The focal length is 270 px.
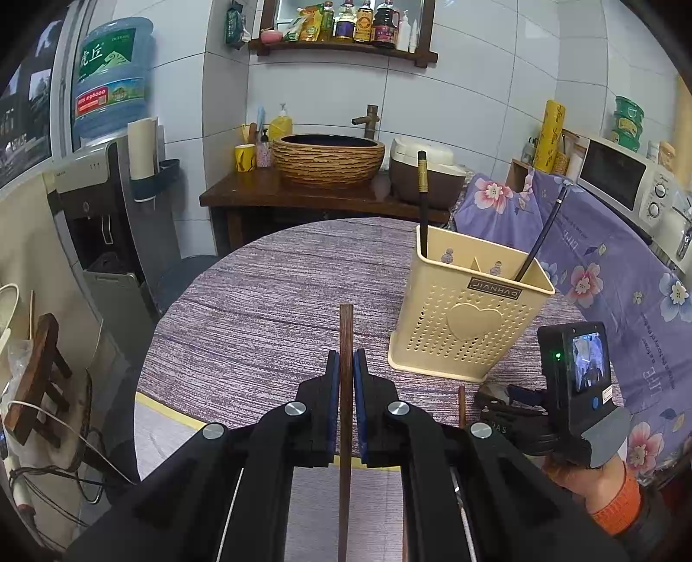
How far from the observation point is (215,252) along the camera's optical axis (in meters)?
0.921

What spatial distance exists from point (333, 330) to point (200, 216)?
2.515 ft

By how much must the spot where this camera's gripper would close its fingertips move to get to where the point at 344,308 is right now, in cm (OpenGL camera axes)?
(-0.1, 2.5, -0.8)

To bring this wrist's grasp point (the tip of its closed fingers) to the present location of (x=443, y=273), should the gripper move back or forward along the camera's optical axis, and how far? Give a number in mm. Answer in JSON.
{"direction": "forward", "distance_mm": 79}

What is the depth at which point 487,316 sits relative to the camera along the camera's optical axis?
0.227m

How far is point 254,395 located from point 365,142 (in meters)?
0.945

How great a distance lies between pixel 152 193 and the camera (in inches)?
21.89

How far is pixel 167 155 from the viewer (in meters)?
0.665

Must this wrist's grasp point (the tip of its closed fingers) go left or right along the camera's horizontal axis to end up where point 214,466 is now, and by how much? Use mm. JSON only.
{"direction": "left", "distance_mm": 32}

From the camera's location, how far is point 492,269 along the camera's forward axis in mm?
266

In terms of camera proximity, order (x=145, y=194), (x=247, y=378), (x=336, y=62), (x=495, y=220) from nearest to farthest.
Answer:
(x=247, y=378), (x=145, y=194), (x=495, y=220), (x=336, y=62)

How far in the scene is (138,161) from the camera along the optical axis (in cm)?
47.8

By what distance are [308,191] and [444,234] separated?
0.606 metres

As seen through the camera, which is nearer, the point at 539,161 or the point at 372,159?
the point at 372,159

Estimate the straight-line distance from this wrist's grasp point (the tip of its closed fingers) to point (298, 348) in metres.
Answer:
0.197

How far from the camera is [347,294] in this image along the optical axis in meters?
0.404

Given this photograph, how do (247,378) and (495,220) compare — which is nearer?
(247,378)

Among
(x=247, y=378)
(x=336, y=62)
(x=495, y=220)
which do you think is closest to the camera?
(x=247, y=378)

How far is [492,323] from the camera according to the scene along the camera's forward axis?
0.757ft

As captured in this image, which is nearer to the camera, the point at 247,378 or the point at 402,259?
the point at 247,378

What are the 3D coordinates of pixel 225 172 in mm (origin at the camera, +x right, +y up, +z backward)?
(-465, 451, -870)

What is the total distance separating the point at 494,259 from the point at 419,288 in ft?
0.359

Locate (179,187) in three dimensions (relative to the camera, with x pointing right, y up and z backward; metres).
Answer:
(-0.586, 0.358, -0.748)

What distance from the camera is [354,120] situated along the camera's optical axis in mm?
861

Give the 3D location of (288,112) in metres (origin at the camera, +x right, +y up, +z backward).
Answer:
(-0.251, 0.769, -0.946)

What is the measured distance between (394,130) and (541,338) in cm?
111.9

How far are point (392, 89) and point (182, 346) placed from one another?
1171 millimetres
